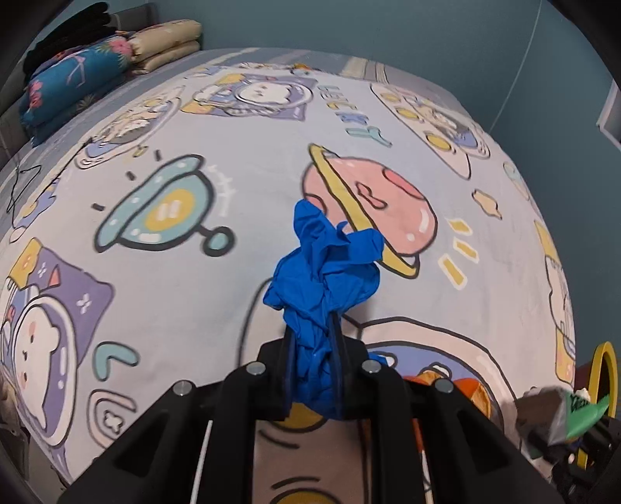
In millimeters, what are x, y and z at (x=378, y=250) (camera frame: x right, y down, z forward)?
(37, -7, 129)

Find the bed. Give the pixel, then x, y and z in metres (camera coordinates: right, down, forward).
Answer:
(163, 279), at (-0.123, 0.013, 0.172)

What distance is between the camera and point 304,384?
9.5 cm

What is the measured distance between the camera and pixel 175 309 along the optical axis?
16.0 centimetres

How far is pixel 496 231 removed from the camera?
238 millimetres

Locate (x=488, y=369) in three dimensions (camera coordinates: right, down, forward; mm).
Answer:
(156, 93, 151)

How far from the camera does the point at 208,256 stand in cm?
18.9

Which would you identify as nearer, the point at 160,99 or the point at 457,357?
the point at 457,357

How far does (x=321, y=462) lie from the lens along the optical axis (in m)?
0.11

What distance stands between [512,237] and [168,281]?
396mm

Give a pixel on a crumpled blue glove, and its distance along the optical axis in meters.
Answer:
[324, 267], 0.121 meters

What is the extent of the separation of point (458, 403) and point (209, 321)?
15.9cm

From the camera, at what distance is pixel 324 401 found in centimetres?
9.4

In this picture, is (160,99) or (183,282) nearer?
(183,282)

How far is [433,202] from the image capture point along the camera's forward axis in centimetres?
25.4

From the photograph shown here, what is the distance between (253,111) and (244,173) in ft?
0.57

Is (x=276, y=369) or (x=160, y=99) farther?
(x=160, y=99)

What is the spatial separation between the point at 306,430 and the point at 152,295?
0.506 ft

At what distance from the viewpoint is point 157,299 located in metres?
0.16
